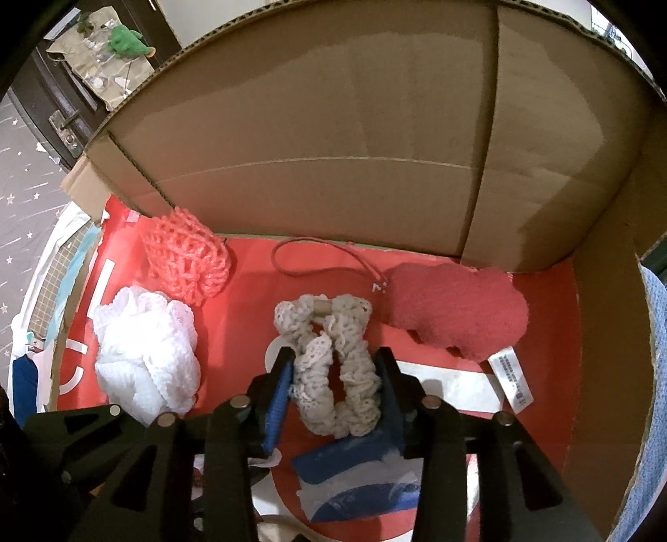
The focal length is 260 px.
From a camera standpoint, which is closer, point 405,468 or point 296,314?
point 405,468

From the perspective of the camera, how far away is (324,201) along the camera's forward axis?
127 mm

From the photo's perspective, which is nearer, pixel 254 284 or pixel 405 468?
pixel 405 468

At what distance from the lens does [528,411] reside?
8.9cm

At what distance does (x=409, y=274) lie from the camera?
0.386ft

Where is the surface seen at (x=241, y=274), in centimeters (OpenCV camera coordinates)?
(-6.5, -1.0, 17.0)

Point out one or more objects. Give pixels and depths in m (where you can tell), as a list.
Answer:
- white ruffled mesh pouf [146, 354]
- coral-pink open-mesh foam net [185, 260]
- brown corrugated cardboard box [333, 137]: 0.089 m
- crumpled blue-and-white packet [354, 475]: 0.091 m
- cream lace scrunchie [329, 358]

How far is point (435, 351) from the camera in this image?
123 mm

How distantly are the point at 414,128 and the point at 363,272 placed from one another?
89mm

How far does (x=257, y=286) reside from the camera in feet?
0.534

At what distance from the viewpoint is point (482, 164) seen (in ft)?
0.249

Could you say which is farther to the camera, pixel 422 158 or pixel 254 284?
pixel 254 284

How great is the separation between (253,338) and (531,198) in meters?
0.163

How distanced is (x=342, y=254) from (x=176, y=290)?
106mm

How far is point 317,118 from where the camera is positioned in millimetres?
82

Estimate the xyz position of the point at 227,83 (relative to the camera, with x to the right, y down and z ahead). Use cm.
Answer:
(-4.2, -8.1, 7.0)

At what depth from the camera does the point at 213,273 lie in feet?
0.488

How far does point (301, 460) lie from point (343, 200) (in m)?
0.127
